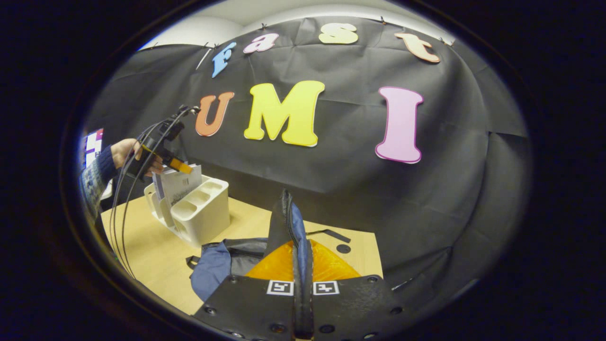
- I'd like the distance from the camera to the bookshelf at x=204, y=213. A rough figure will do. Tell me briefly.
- 40cm, roughly.
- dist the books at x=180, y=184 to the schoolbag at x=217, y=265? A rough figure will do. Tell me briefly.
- Close to 33cm.
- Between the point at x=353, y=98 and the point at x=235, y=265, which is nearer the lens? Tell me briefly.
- Going with the point at x=235, y=265.
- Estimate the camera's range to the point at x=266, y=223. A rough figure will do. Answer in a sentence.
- Its depth is about 63cm.
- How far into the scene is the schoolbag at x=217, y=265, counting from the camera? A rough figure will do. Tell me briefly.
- 33cm or so.
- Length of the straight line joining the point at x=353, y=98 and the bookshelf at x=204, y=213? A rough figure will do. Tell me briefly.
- Roughly 66cm.
